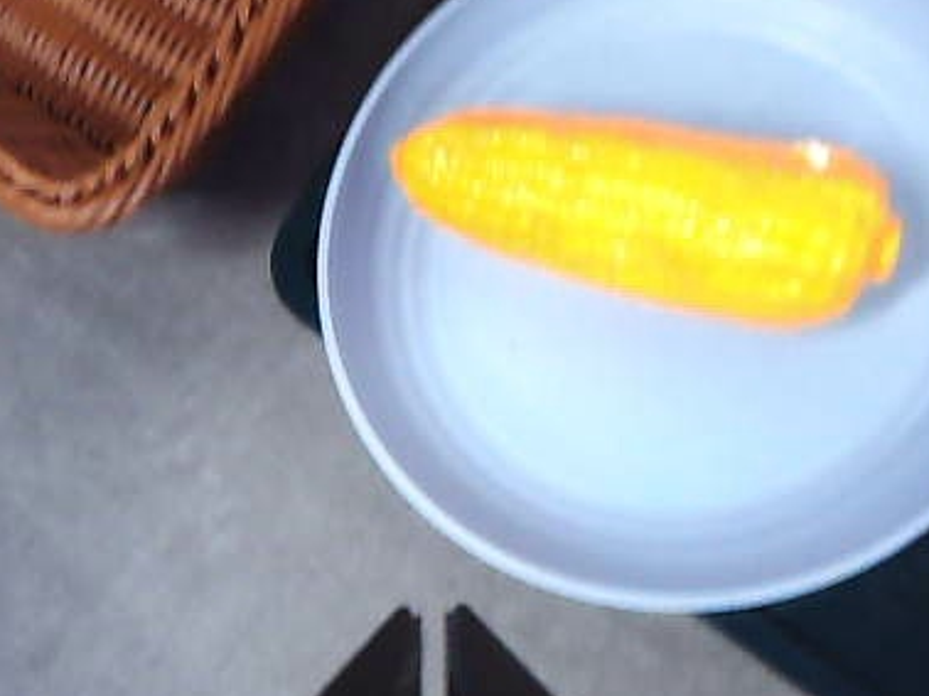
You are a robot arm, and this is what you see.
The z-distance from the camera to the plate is 0.314 m.
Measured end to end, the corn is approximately 0.131 m.
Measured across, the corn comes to 0.045 m.
